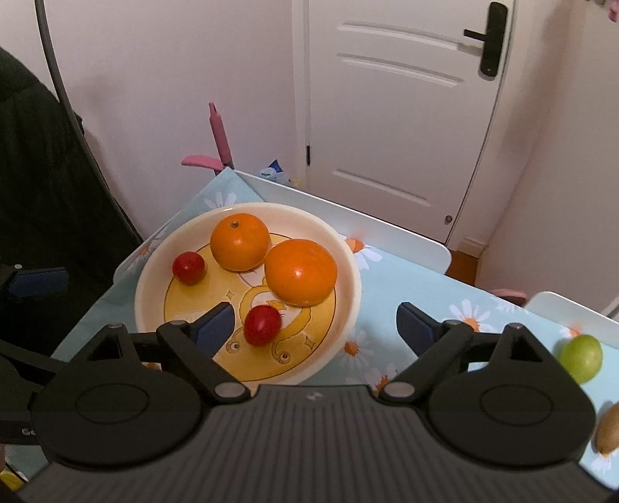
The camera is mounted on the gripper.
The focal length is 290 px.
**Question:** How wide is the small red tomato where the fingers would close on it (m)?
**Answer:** 0.029

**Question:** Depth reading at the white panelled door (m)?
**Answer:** 1.059

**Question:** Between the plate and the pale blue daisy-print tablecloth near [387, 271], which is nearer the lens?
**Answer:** plate

